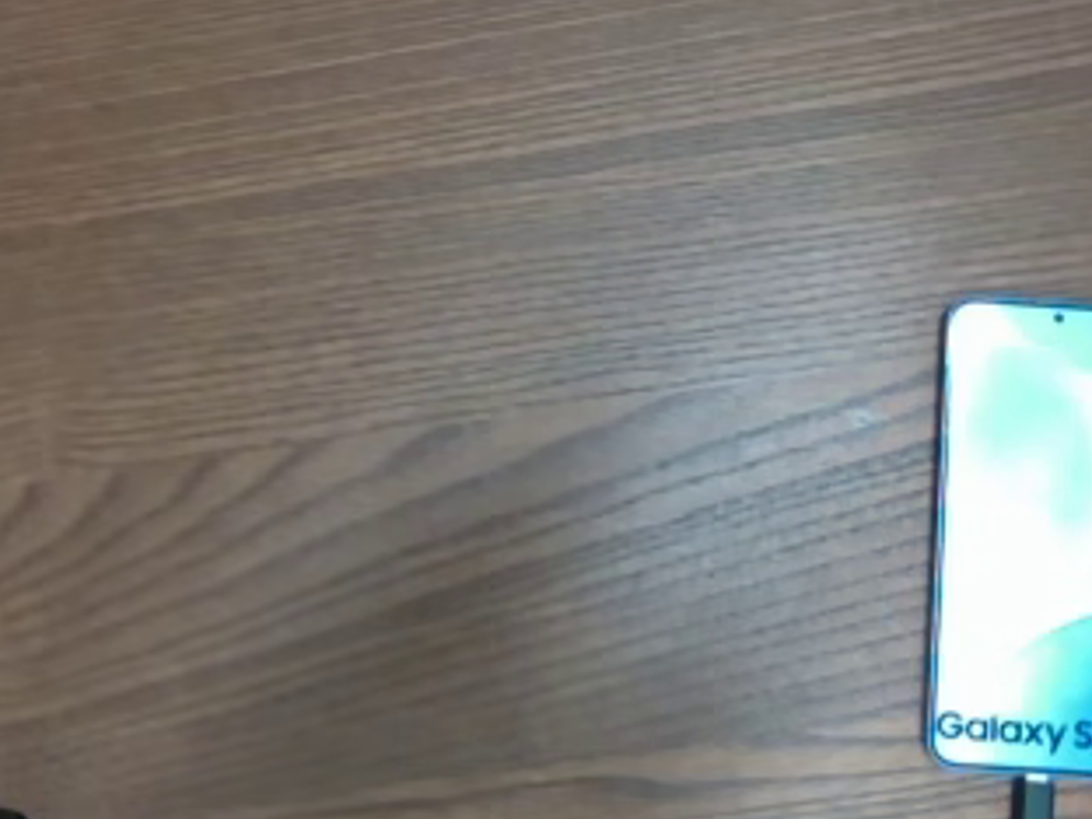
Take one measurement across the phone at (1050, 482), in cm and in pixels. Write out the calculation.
Physical size ≈ 15.7 cm
Edge pixels: (1041, 770), (1057, 305)
Apparent size = √((1057 − 1041)² + (770 − 305)²) = 465 px
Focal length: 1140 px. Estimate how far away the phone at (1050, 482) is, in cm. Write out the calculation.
Depth = focal length × physical size ÷ apparent size = 1140 × 15.7 ÷ 465 = 38.5 cm
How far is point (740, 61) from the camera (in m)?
0.41
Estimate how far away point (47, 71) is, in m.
0.41
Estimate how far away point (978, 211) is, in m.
0.40
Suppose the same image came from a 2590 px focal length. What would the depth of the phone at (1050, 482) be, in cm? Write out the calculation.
Depth = focal length × physical size ÷ apparent size = 2590 × 15.7 ÷ 465 = 87.4 cm
